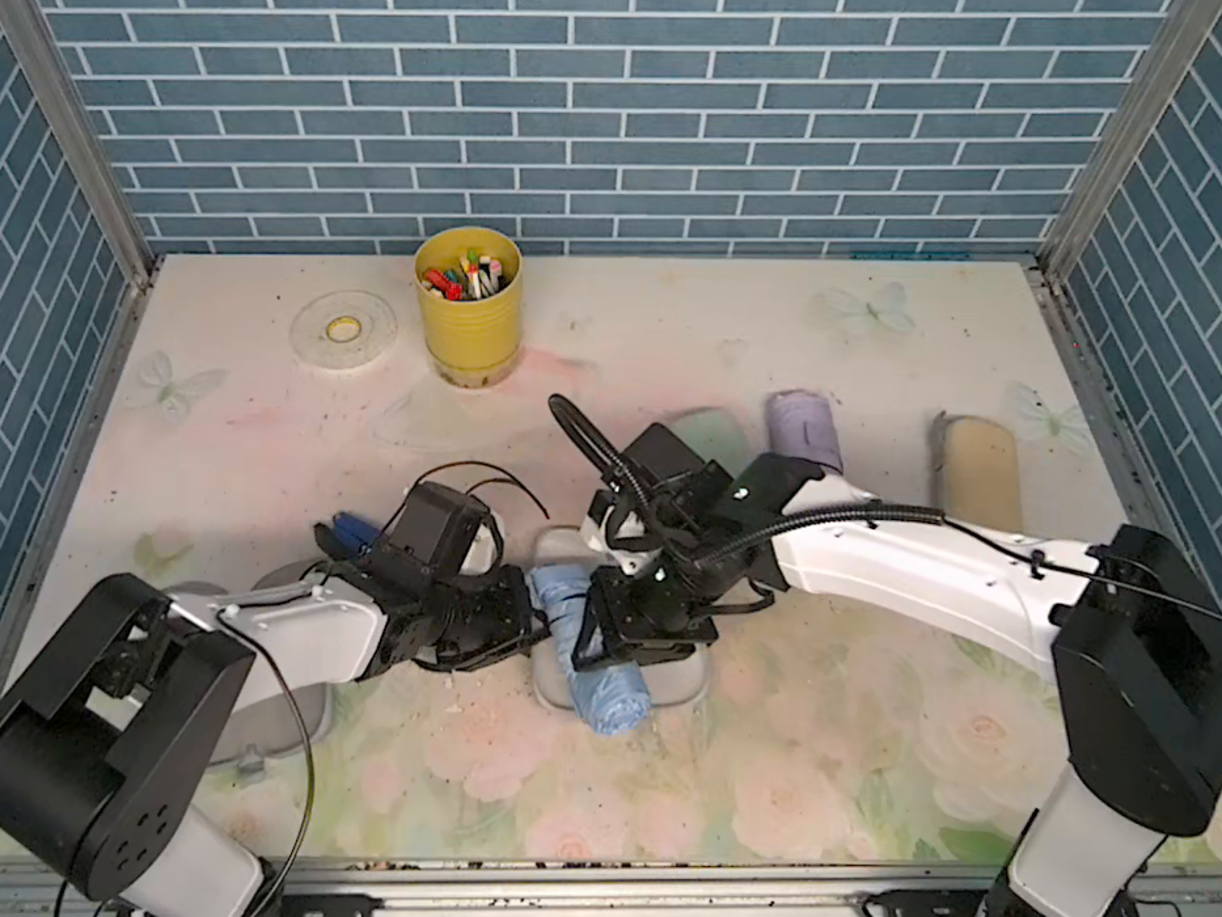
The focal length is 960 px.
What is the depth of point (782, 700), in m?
0.885
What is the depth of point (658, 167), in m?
1.158
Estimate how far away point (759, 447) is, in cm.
106.2
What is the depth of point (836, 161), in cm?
115.7
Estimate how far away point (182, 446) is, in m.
1.063
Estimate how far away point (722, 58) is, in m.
1.040
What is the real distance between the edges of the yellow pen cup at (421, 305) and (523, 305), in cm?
10.6
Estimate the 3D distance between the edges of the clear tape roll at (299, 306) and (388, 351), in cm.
12.8
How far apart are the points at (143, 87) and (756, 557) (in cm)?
85.9
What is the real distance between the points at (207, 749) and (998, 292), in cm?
107.7
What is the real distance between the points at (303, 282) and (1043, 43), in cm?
89.9
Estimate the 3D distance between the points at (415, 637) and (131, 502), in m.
0.463
